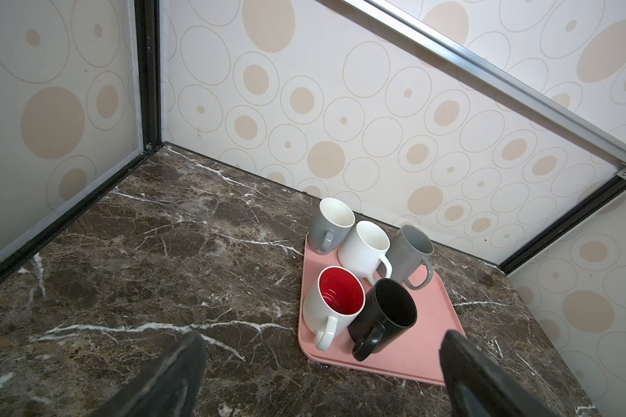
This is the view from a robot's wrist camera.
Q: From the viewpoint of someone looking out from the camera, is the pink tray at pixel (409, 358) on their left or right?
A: right
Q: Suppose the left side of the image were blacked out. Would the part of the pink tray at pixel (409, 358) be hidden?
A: no
